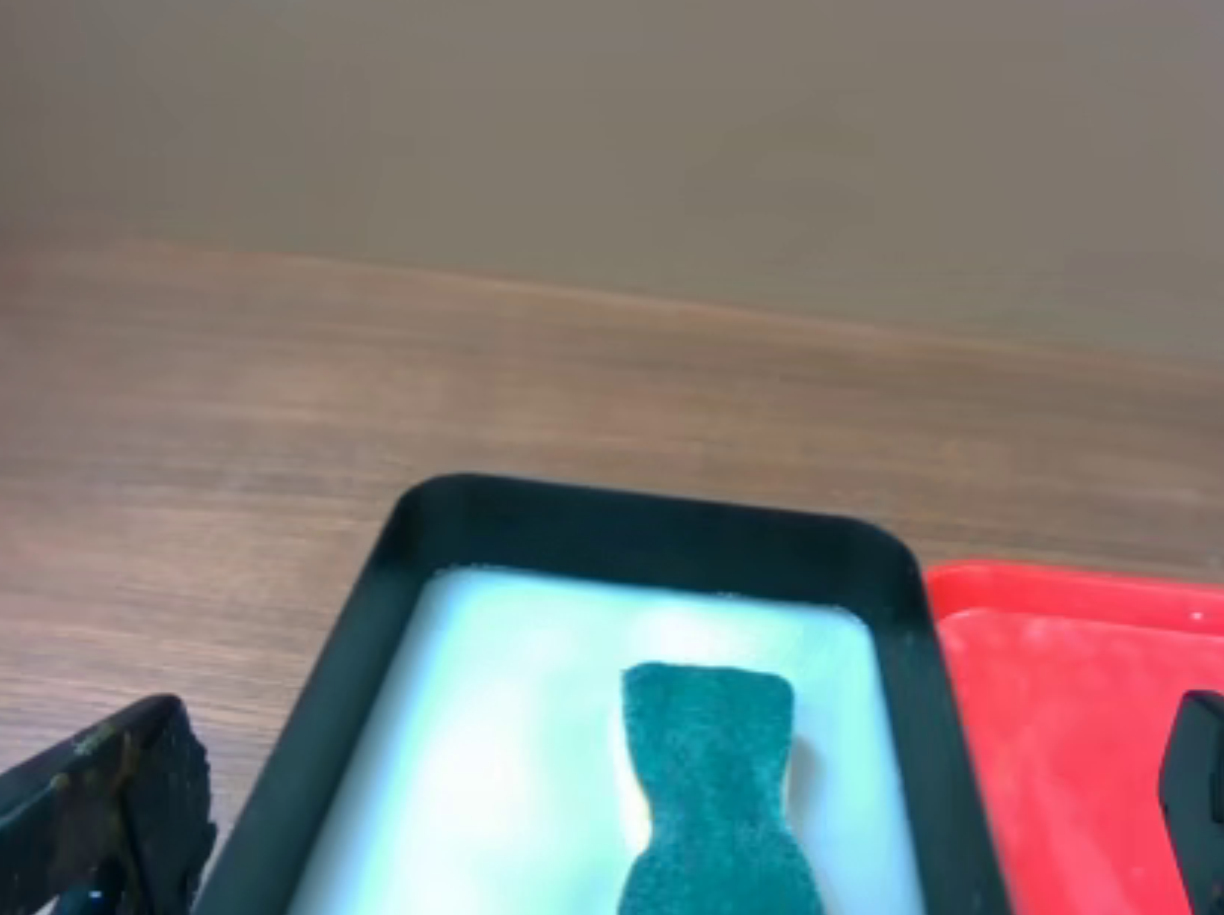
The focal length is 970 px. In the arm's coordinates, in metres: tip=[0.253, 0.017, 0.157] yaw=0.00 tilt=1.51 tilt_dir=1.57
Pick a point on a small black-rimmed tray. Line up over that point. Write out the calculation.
Small black-rimmed tray: pixel (437, 821)
Going straight down, the gripper lands: below the picture
Gap right in the picture ≈ -0.051 m
Gap up in the picture ≈ 0.113 m
Picture right, in the arm's axes = (cos(yaw), sin(yaw)) = (cos(0.00), sin(0.00)) = (1.000, 0.000)
Picture up, in the arm's axes = (-sin(yaw), cos(yaw)) = (0.000, 1.000)
Move = gap right * picture right + gap up * picture up = -0.051 * (1.000, 0.000) + 0.113 * (0.000, 1.000) = (-0.051, 0.113) m
New position = tip + move = (0.253, 0.017) + (-0.051, 0.113) = (0.202, 0.130) m
Distance to move = sqrt((-0.051)^2 + 0.113^2) = 0.124 m
Lined up before the move (within 0.02 m)? 0.124 >= 0.02, so no
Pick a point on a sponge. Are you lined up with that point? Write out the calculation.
Sponge: pixel (721, 883)
Going straight down, the gripper lands: below the picture
Gap right in the picture ≈ 0.026 m
Gap up in the picture ≈ 0.082 m
Picture right, in the arm's axes = (cos(yaw), sin(yaw)) = (cos(0.00), sin(0.00)) = (1.000, 0.000)
Picture up, in the arm's axes = (-sin(yaw), cos(yaw)) = (0.000, 1.000)
Move = gap right * picture right + gap up * picture up = 0.026 * (1.000, 0.000) + 0.082 * (0.000, 1.000) = (0.026, 0.082) m
New position = tip + move = (0.253, 0.017) + (0.026, 0.082) = (0.279, 0.099) m
Distance to move = sqrt(0.026^2 + 0.082^2) = 0.086 m
Lined up (within 0.02 m)? 0.086 >= 0.02, so no
